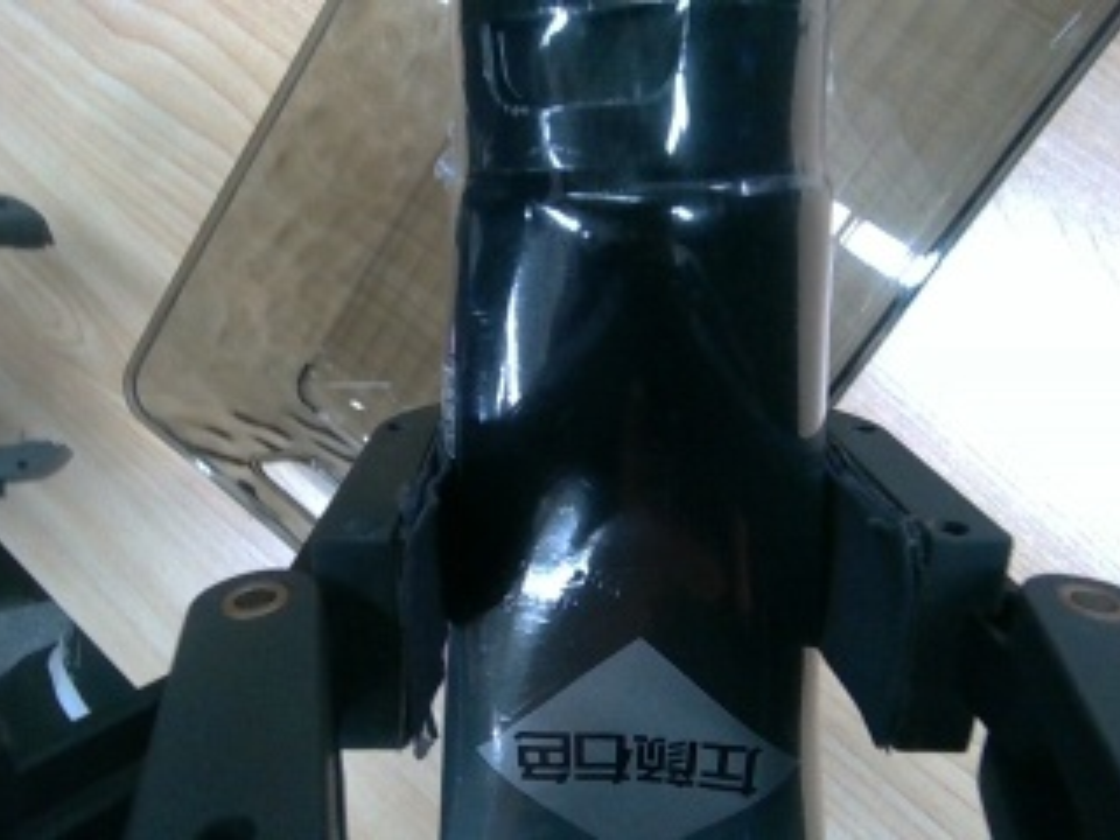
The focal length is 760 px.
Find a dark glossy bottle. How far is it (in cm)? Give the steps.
Pixel: (635, 418)
Edge pixels: (447, 418), (822, 422)
Span in the image = sqrt((822 - 447)^2 + (422 - 418)^2) = 375 px
Physical span: about 4.0 cm
Depth = focal length * physical span / span in the image = 760 * 4.0 / 375 = 8.1 cm
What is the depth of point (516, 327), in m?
0.076
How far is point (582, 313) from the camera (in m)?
0.074
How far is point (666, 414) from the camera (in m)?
0.075
